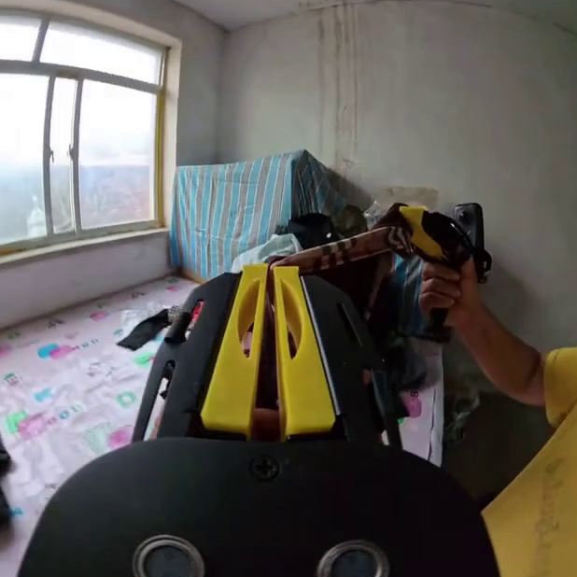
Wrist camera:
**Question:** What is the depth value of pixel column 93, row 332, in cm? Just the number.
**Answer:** 138.0

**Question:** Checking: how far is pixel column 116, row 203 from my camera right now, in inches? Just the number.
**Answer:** 78.5

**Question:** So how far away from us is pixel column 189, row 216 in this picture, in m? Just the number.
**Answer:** 2.120

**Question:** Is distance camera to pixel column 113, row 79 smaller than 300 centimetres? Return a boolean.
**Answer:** true

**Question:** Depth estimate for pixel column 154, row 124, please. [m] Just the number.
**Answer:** 2.061

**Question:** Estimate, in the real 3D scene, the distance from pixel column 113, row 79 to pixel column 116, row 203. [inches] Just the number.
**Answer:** 46.4

